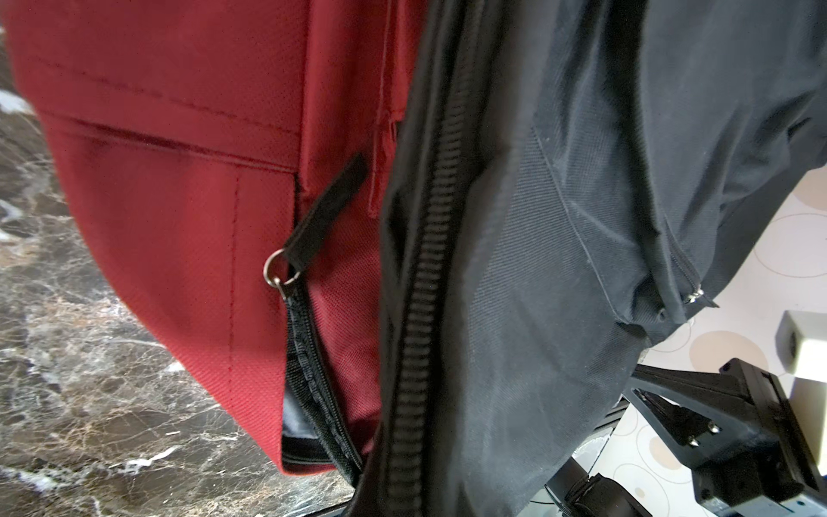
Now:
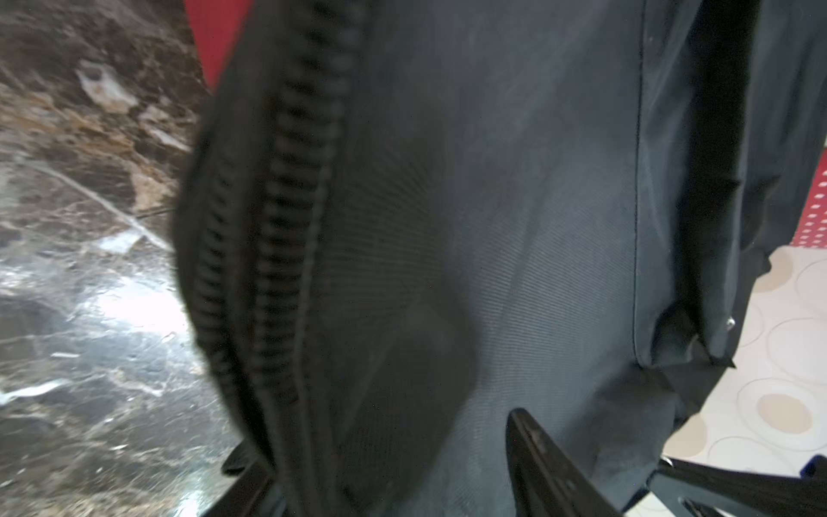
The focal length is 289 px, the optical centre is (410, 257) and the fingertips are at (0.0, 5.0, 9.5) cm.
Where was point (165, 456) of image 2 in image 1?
[251, 470]
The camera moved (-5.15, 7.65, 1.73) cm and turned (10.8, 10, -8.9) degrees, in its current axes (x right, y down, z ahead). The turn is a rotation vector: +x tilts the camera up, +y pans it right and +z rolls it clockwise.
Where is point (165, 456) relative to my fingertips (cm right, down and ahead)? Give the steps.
Match in image 1: (251, 470)
Lens distortion: small, but non-square pixels can throw off triangulation
Depth ≈ 16.1 cm
Right of the camera ≈ -13.7 cm
Down from the camera ≈ 10.4 cm
From the fingertips = (right, down, depth) - fingertips = (-13.7, 10.4, 16.1) - (0.0, 5.0, 9.5) = (-13.7, 5.4, 6.6) cm
Between the fingers? no
